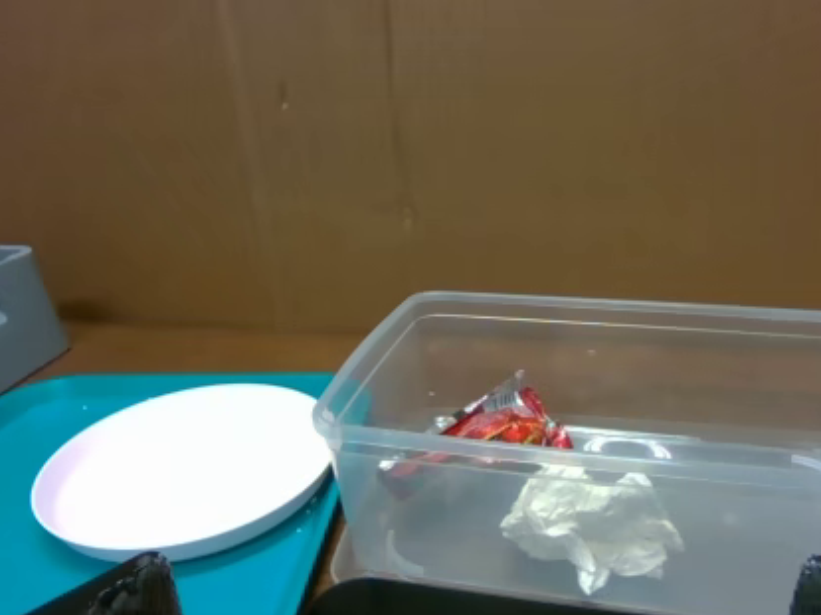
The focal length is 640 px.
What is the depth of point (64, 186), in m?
0.638
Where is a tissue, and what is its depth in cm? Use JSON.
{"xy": [590, 523], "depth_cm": 29.6}
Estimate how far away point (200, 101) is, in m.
0.579
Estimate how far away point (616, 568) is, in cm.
30.5
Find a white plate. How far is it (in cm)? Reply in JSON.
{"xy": [198, 465], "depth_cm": 43.3}
